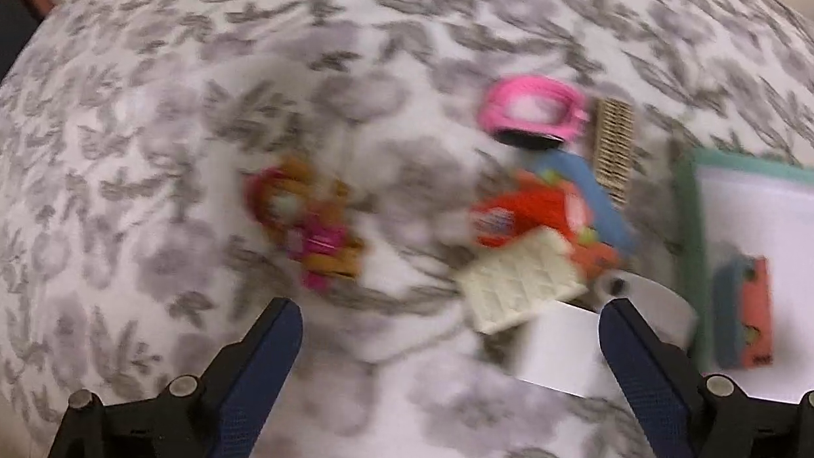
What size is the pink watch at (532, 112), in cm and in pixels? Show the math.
Real span ≈ 6.2 cm
Opposite edges: (486, 97), (580, 128)
Apparent span = √((580 − 486)² + (128 − 97)²) = 99 px
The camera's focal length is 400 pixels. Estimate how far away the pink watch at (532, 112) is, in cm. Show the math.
Depth = focal length × real span / apparent span = 400 × 6.2 / 99 = 25.1 cm
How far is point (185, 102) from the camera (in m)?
0.261
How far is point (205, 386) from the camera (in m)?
0.068
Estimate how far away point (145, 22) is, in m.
0.311
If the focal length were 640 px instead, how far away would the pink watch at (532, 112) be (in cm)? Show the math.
Depth = focal length × real span / apparent span = 640 × 6.2 / 99 = 40.1 cm
